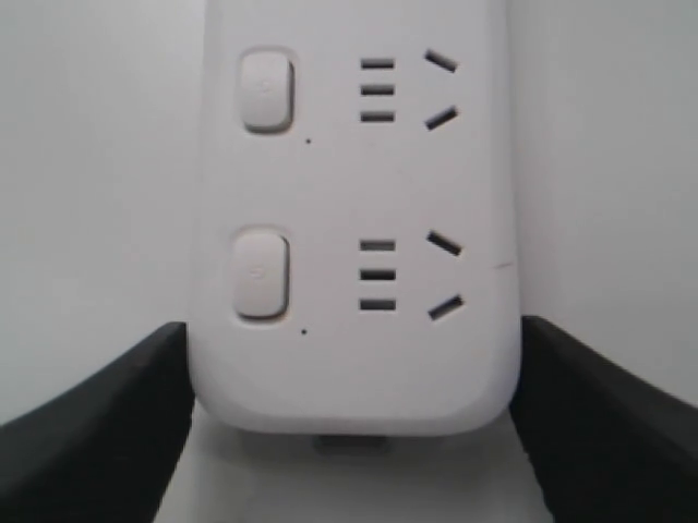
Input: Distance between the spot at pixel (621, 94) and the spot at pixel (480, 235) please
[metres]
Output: Around 0.071 m.
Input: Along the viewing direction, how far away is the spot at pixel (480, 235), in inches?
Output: Roughly 4.4 in.
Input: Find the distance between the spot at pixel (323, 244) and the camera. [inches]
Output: I'd say 4.4 in.
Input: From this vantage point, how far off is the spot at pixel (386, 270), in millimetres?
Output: Estimated at 111 mm.
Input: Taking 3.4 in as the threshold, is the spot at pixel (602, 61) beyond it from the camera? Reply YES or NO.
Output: YES
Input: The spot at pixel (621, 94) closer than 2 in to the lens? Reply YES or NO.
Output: NO
